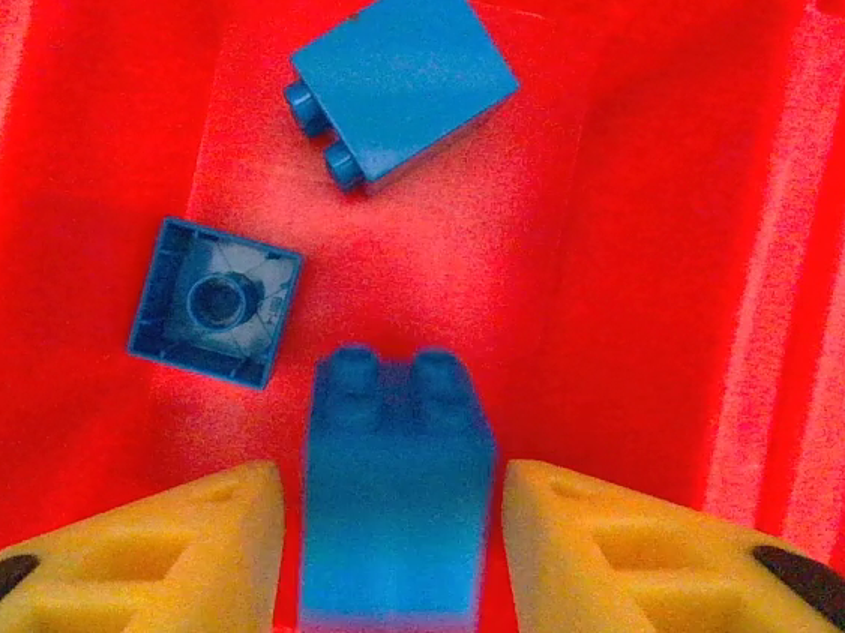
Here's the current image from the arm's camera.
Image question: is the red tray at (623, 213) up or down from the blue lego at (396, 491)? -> up
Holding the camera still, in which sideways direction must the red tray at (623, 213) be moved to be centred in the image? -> left
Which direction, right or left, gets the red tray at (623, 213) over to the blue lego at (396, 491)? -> left
